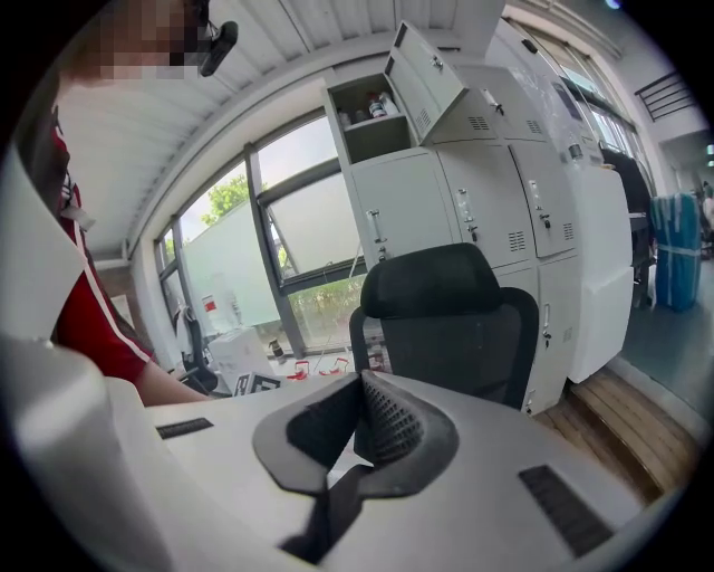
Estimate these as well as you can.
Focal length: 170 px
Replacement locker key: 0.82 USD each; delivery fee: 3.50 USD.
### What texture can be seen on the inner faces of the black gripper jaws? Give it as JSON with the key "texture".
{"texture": "a grid of small raised bumps"}

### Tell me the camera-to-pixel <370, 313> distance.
505 mm.

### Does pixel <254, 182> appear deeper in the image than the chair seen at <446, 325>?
Yes.

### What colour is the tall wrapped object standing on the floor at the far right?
Blue

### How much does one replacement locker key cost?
0.82 USD

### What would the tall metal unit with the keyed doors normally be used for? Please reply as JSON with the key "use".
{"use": "storing belongings or supplies securely"}

